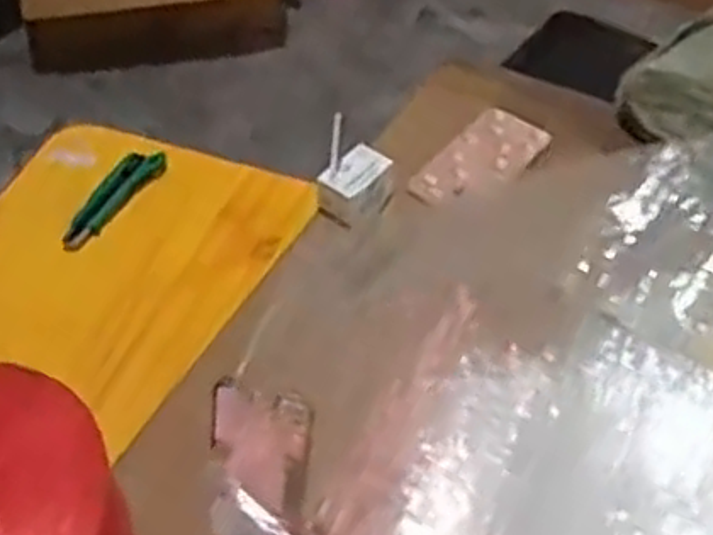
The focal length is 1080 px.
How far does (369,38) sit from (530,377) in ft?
6.42

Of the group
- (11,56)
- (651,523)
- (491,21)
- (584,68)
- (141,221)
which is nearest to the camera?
(651,523)

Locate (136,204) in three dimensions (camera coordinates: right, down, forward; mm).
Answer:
(-238, -68, 1155)

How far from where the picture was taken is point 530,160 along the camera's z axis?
1.17 metres

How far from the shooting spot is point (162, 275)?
1.09 m

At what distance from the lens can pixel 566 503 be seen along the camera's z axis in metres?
0.57

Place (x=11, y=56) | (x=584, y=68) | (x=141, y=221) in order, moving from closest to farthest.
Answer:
(x=141, y=221)
(x=584, y=68)
(x=11, y=56)

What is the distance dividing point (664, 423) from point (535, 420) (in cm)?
6.6

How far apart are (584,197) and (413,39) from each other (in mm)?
1384

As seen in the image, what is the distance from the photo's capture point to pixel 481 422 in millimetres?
594

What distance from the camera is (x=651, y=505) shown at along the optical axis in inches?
22.14

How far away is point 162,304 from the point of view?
104.2cm

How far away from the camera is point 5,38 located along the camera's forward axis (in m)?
2.26

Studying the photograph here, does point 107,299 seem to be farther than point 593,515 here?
Yes

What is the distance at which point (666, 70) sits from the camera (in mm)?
1197

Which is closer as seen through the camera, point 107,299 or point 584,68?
point 107,299

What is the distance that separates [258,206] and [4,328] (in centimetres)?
29.8

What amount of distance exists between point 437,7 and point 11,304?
5.424 ft

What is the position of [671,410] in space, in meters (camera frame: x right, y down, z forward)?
(0.168, 0.077, 0.598)

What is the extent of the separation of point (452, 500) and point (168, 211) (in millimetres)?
662

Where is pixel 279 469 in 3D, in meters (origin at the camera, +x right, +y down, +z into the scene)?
(-0.056, 0.147, 0.783)

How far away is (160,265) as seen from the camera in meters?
1.10

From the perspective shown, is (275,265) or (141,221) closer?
(275,265)
